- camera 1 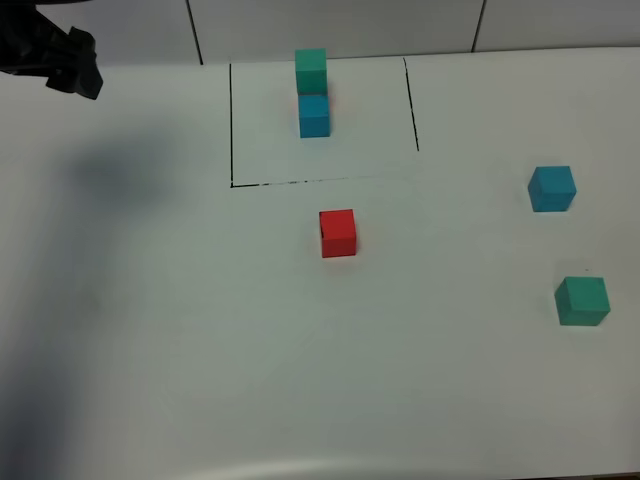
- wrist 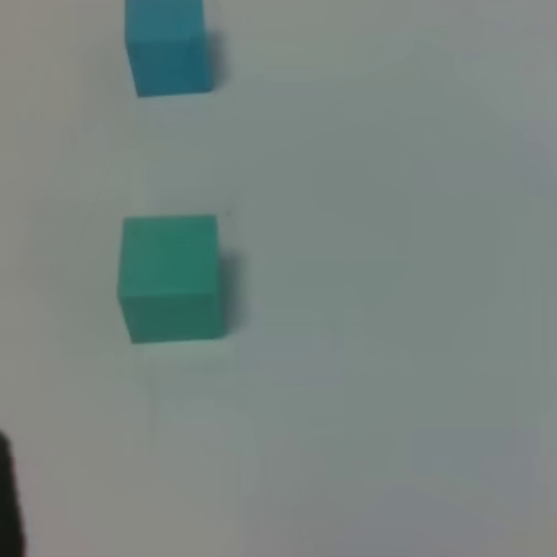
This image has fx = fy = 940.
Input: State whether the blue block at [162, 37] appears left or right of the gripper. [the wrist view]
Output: left
